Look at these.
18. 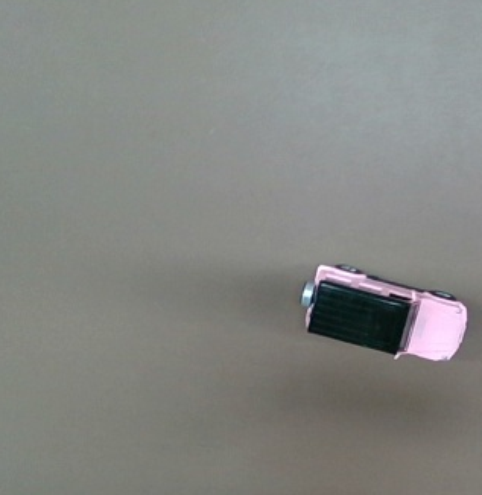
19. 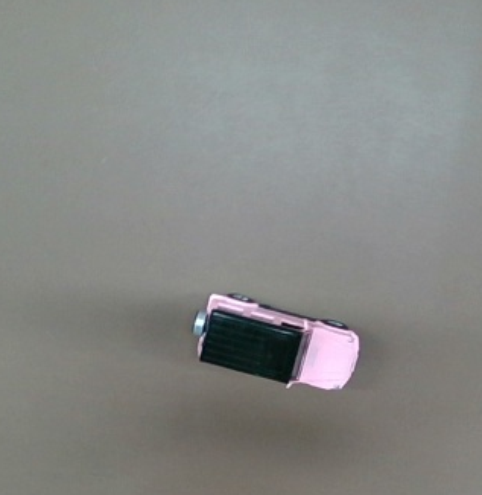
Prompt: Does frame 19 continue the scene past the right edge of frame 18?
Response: yes

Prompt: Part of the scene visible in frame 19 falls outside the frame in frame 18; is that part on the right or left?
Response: right

